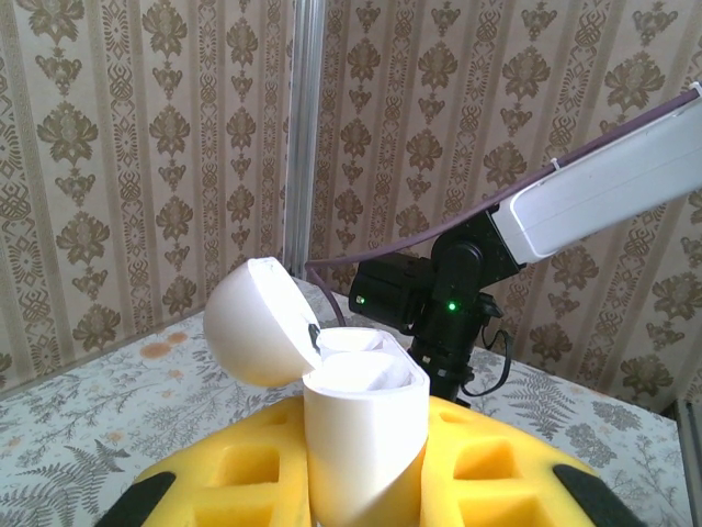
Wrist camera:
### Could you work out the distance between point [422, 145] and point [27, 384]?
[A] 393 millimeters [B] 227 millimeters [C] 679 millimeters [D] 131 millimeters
[C] 679 millimeters

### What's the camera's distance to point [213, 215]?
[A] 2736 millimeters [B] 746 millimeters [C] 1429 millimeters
[B] 746 millimeters

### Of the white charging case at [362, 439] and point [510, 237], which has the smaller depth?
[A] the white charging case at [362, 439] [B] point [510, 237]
[A] the white charging case at [362, 439]

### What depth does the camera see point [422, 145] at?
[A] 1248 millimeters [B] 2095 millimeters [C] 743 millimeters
[C] 743 millimeters

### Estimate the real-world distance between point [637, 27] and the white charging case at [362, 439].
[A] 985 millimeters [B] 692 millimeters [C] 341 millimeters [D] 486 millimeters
[B] 692 millimeters

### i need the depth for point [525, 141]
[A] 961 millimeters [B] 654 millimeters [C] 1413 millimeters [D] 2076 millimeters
[B] 654 millimeters

